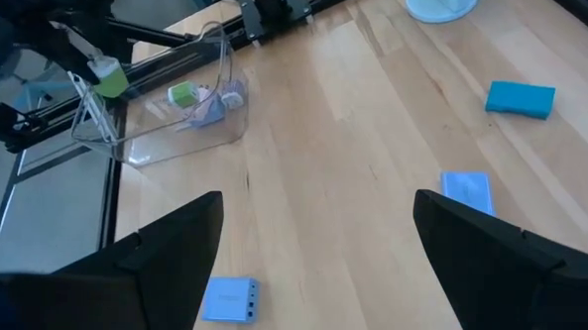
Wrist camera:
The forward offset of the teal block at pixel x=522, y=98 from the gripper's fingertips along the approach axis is 10.6 inches.
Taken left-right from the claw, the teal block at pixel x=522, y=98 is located 10.0 inches to the right.
